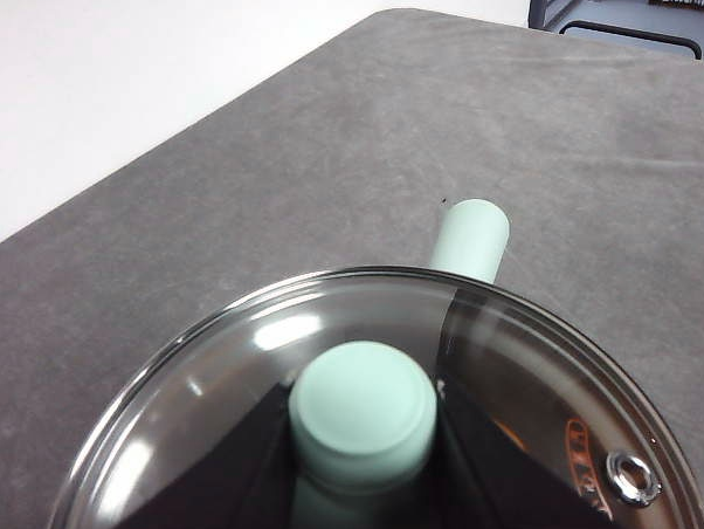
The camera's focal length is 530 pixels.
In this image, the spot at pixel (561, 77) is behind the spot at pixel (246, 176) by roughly 9.4 cm.
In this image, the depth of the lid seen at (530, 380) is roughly 16.3 cm.
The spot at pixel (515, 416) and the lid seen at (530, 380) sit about 1.3 cm from each other.
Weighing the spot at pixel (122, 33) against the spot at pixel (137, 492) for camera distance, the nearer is the spot at pixel (137, 492).
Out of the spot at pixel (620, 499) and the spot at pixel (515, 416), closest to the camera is the spot at pixel (620, 499).
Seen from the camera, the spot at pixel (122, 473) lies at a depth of 15.5 cm.
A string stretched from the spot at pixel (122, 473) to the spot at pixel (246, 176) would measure 36.3 cm.
